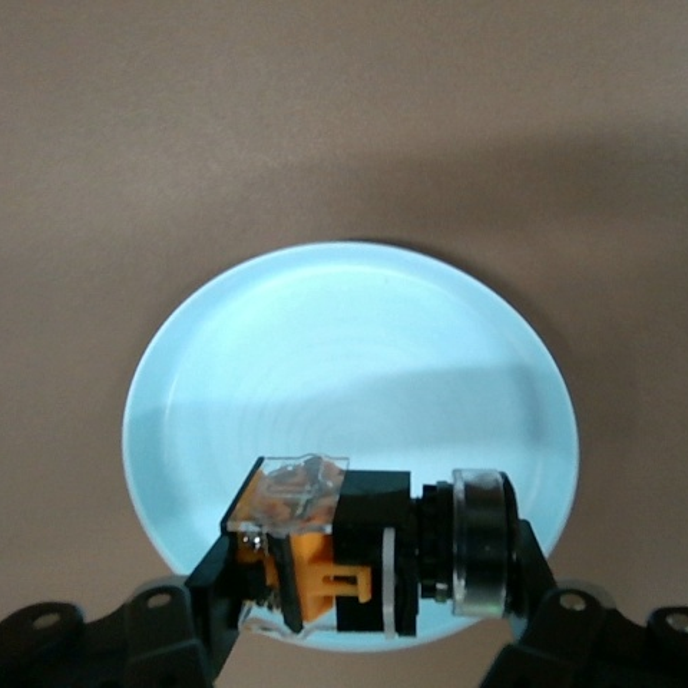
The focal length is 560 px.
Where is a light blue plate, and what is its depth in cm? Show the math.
Location: (370, 354)
Endpoints: (125, 415), (564, 389)
Size in pixels = √((564 - 125)² + (415 - 389)²) = 440 px
True size ≈ 17.3 cm
Distance = focal length · true size / size in pixels = 560 · 17.3 / 440 = 22.0 cm
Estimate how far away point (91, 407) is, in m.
0.238
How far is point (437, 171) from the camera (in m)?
0.209
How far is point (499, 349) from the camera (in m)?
0.220
